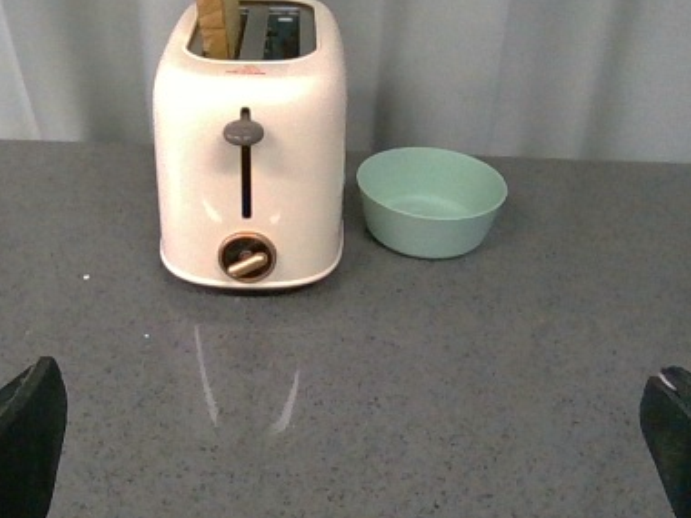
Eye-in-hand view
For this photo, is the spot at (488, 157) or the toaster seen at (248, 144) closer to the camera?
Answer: The toaster seen at (248, 144)
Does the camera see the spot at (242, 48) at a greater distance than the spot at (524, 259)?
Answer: No
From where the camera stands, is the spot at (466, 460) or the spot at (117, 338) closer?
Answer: The spot at (466, 460)
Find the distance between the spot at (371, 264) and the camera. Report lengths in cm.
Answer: Around 57.2 cm
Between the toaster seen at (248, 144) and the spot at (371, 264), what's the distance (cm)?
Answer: Around 17.9 cm
